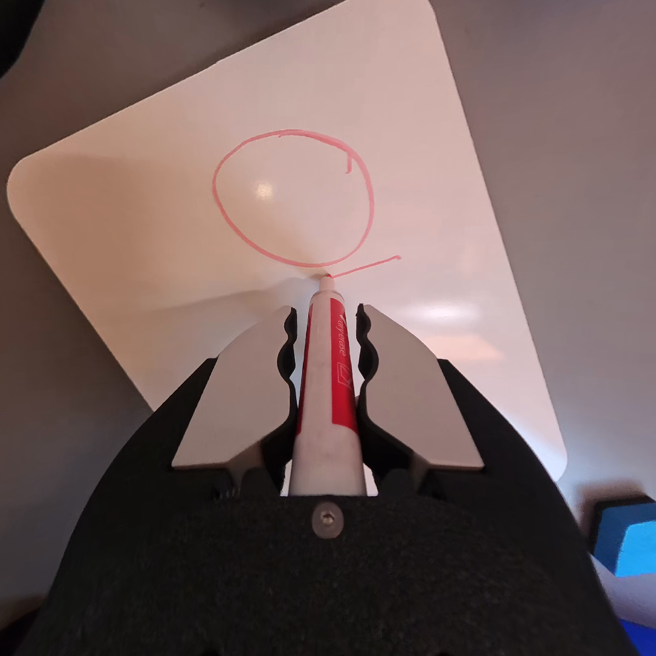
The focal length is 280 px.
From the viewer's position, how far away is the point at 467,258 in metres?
0.165

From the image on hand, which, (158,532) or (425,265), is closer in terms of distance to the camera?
(158,532)

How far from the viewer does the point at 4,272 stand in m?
0.141

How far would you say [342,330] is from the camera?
4.19 inches

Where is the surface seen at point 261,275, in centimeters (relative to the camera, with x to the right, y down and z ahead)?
(-3.7, -2.9, 15.4)

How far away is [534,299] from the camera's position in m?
0.175

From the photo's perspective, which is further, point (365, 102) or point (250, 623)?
point (365, 102)

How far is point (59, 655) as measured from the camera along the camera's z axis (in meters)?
0.037

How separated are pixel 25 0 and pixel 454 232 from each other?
223 mm

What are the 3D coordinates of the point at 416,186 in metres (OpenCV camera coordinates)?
(0.049, -0.079, 0.153)

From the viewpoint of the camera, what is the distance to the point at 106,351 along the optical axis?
154mm

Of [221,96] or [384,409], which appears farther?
[221,96]

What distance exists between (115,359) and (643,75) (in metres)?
0.338

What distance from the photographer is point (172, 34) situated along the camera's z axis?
129 mm

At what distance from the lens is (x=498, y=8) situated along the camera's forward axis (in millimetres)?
141

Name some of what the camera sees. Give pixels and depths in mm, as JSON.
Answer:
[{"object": "red-and-white marker", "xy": [326, 390], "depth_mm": 79}, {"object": "red circle", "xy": [292, 199], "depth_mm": 148}]

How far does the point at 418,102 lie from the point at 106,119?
15.6 centimetres

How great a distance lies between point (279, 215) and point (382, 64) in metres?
0.091
